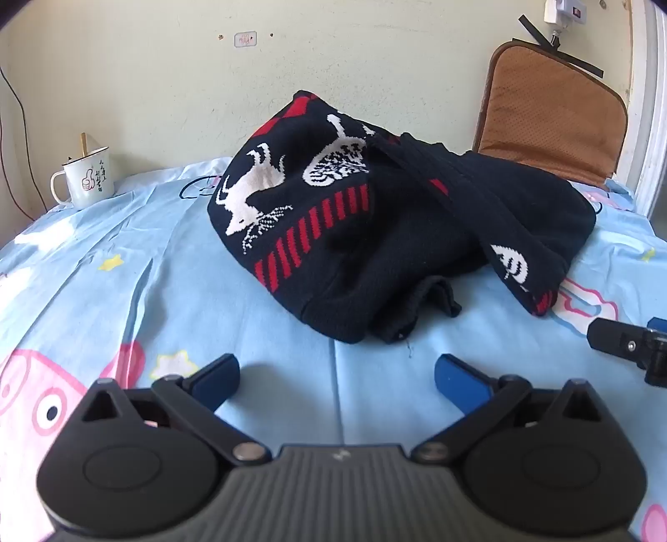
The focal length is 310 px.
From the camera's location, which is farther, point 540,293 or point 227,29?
point 227,29

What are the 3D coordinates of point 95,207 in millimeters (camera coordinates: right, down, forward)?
(-336, -108, 321)

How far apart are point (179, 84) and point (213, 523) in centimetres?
52.4

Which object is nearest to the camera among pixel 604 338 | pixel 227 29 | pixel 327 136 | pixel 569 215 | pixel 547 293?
pixel 604 338

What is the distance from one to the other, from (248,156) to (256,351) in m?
0.142

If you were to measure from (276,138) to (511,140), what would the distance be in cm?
40.9

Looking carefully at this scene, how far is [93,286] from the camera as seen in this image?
0.199 metres

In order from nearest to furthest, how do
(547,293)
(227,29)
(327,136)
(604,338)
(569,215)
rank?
(604,338)
(547,293)
(327,136)
(569,215)
(227,29)

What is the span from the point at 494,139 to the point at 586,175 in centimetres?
22.8

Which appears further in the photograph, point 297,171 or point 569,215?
point 569,215

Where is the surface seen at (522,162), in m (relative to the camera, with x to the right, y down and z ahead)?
(0.315, -0.212, 0.439)

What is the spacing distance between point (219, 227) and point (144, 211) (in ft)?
0.647

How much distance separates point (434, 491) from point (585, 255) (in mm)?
299

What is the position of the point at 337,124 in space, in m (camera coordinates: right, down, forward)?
(-0.002, -0.119, 0.208)

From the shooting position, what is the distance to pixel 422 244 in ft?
0.597

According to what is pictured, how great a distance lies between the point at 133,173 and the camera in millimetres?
436

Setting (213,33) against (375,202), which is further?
(213,33)

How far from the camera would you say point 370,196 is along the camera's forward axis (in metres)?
0.189

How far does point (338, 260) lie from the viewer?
0.167m

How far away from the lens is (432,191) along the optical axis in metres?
0.198

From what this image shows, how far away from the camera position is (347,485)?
1.93 inches

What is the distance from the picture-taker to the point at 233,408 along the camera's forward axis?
5.19 inches

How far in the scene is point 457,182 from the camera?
0.627 ft
